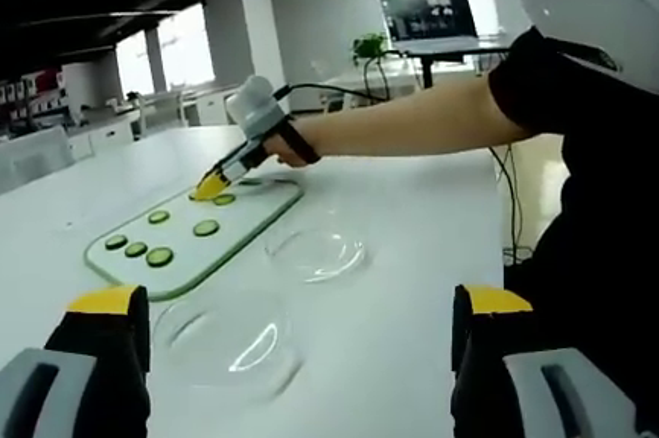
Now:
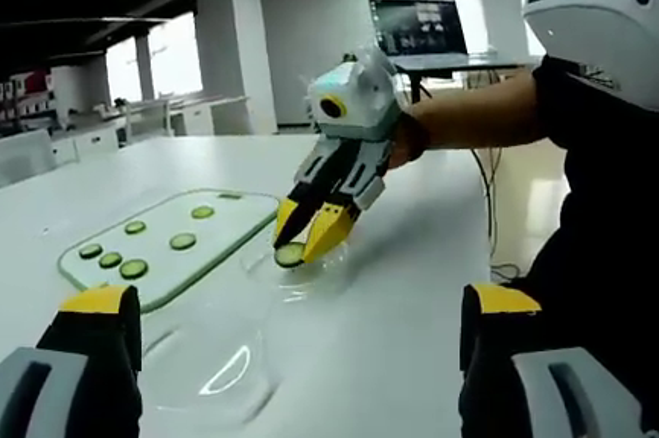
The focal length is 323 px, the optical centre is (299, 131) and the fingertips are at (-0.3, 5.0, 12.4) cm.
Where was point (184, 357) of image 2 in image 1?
[213, 337]
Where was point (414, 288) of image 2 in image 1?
[431, 266]
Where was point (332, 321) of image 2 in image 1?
[354, 299]
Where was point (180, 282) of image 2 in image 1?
[206, 267]
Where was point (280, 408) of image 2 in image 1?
[306, 383]
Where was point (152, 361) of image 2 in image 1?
[183, 342]
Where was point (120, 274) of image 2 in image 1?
[147, 262]
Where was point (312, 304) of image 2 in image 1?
[335, 284]
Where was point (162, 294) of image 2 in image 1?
[188, 279]
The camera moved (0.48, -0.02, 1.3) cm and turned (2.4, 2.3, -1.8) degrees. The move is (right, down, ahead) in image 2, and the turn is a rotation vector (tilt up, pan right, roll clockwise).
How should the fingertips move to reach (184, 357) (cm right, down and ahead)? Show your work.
Same point in image 1: (213, 337)
Lens distortion: too large to triangulate
Depth by eye ~ 17.8 cm
Right of the camera ~ -8.2 cm
Down from the camera ~ 16.2 cm
Offset = (right, down, depth) - fingertips = (-8.2, 16.2, 17.8) - (-0.3, 5.0, 12.4) = (-7.9, 11.2, 5.4) cm
Between the fingers? no
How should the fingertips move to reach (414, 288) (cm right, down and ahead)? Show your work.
Same point in image 1: (431, 266)
Lens distortion: too large to triangulate
Depth by eye ~ 23.3 cm
Right of the camera ~ 9.6 cm
Down from the camera ~ 13.0 cm
Offset = (right, down, depth) - fingertips = (9.6, 13.0, 23.3) - (-0.3, 5.0, 12.4) = (9.9, 8.0, 10.9) cm
Between the fingers? no
